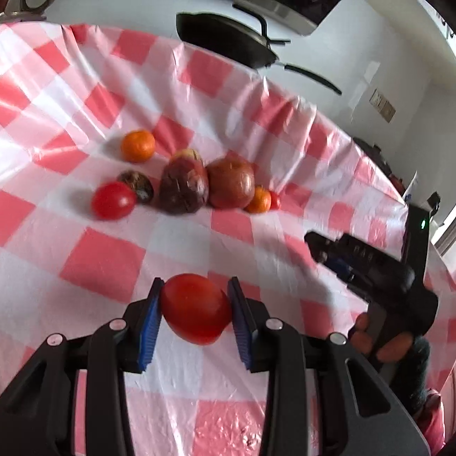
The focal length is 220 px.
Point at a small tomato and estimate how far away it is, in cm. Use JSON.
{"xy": [274, 200], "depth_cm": 30.5}
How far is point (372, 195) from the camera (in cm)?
30.8
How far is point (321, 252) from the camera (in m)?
0.216
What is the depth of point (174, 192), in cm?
20.0
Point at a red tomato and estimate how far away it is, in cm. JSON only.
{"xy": [196, 309], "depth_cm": 9.8}
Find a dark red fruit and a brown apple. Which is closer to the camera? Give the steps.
Dark red fruit: at (185, 186), depth ~ 19.7 cm
Brown apple: at (230, 182), depth ~ 22.9 cm
Compare the depths: 19.7 < 22.9
Answer: dark red fruit
